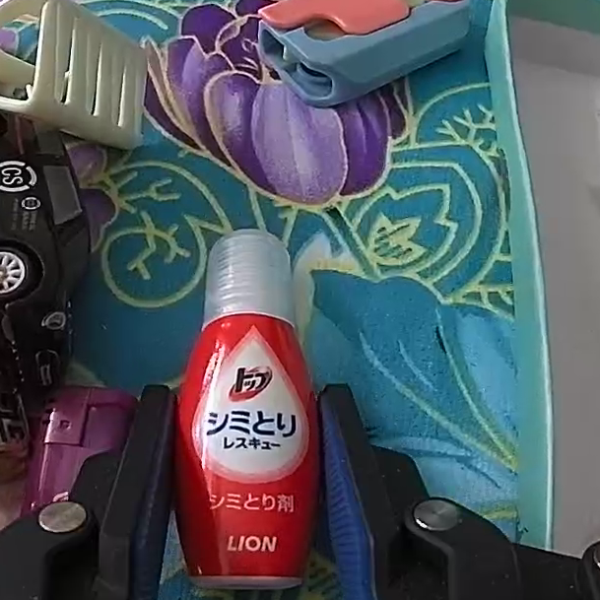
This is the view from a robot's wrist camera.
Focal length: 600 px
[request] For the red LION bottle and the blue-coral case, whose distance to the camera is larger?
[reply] the blue-coral case
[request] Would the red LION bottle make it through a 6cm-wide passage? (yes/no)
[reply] yes
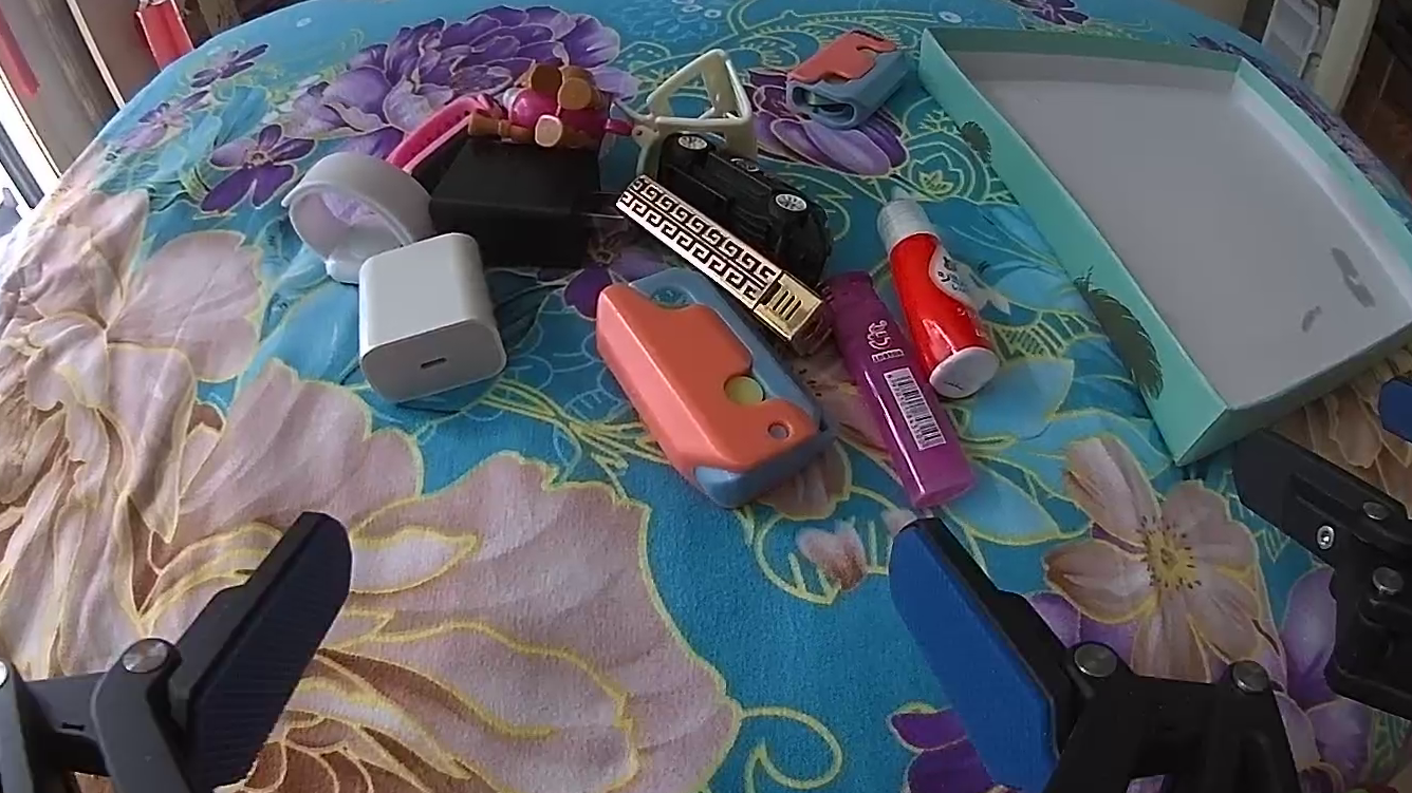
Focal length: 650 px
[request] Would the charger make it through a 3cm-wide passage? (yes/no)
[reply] no
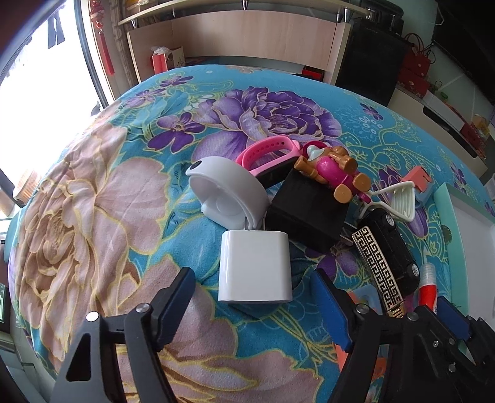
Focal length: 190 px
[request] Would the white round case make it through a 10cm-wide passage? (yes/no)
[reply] yes
